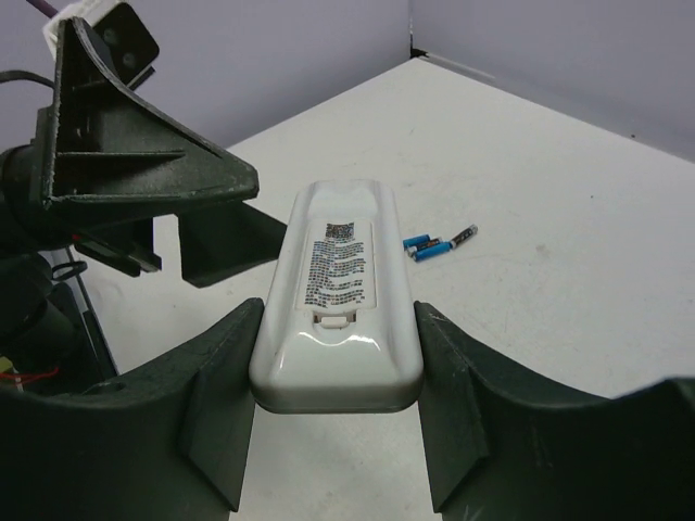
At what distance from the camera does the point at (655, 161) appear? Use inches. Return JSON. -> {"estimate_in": 21.7}
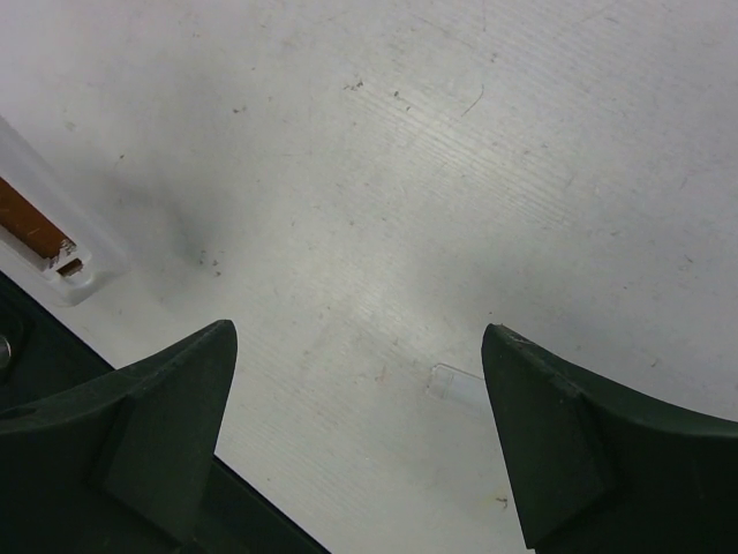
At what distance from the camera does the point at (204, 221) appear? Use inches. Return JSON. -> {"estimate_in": 12.2}
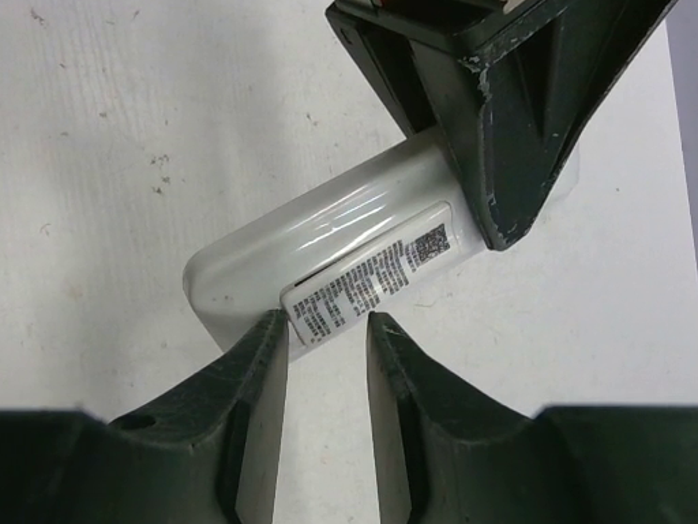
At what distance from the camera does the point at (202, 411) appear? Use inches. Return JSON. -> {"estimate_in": 3.1}
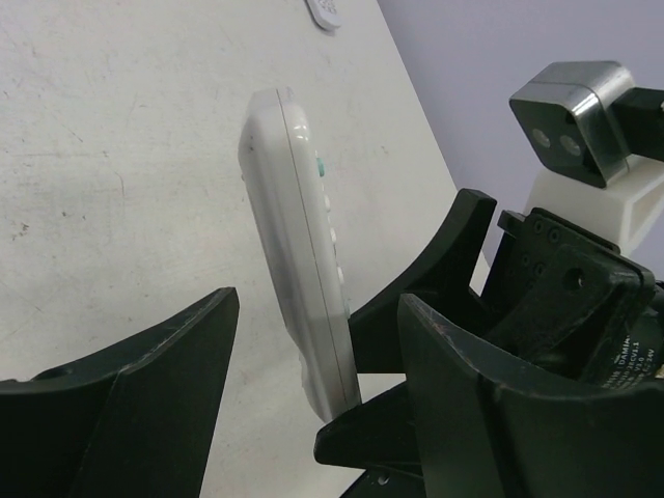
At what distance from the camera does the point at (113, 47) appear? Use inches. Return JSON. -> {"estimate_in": 12.7}
